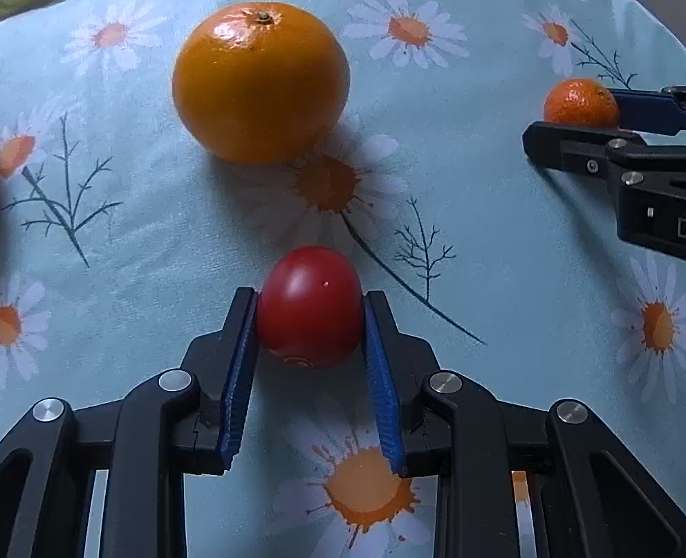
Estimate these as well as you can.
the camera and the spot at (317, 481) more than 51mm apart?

yes

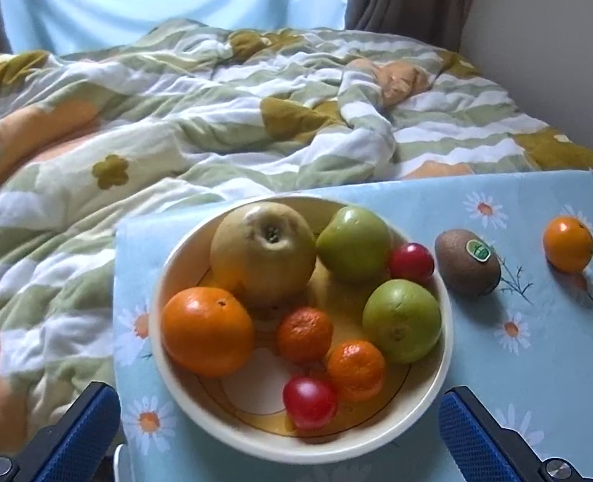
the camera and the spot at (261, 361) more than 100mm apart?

yes

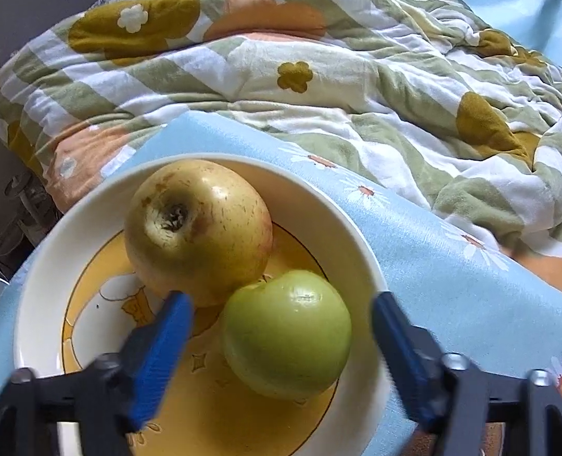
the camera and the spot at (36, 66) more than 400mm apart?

yes

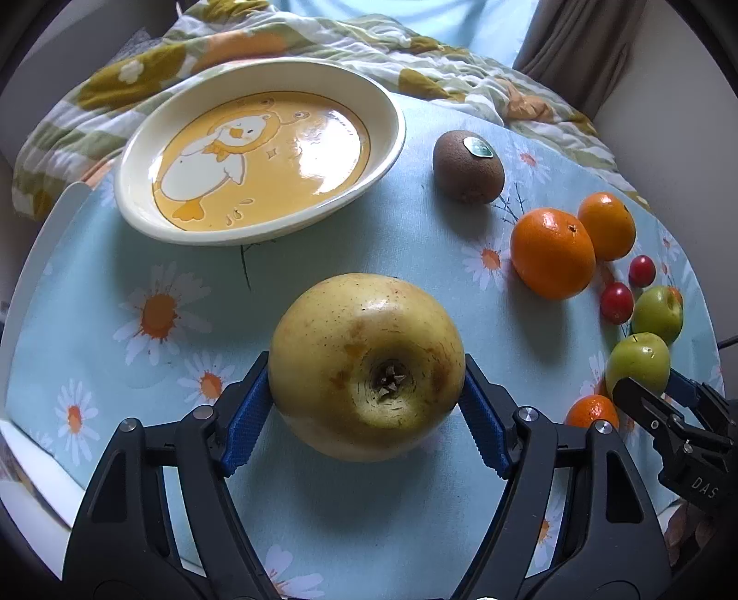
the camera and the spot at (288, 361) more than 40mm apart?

yes

